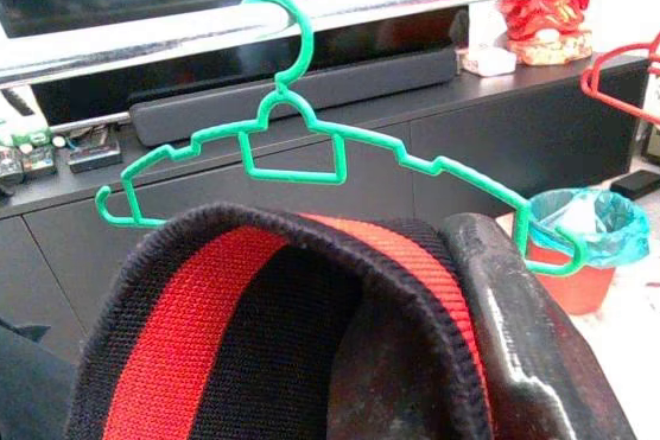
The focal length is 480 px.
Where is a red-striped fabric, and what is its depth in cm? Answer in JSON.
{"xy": [162, 384], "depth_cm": 7.7}
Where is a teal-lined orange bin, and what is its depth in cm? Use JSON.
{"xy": [609, 238], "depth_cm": 105.0}
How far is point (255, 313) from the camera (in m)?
0.083
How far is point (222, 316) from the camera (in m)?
0.080
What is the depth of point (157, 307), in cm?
7.3
